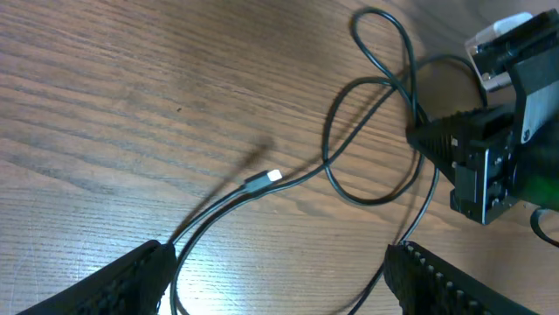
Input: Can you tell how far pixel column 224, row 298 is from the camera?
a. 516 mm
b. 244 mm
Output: b
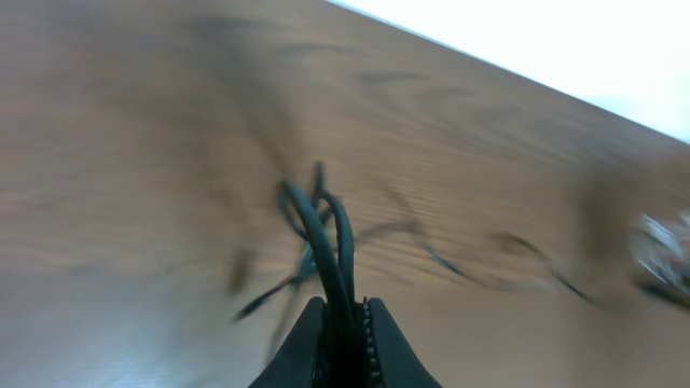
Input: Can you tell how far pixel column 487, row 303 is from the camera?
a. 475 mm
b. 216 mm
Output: a
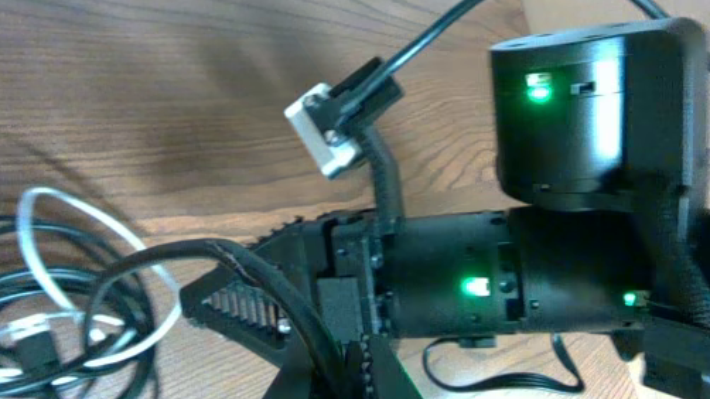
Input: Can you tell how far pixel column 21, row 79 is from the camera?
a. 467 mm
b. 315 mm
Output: b
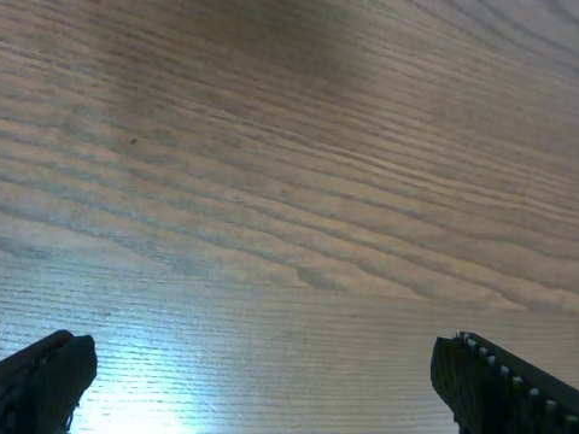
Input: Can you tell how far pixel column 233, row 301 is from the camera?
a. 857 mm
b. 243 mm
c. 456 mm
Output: b
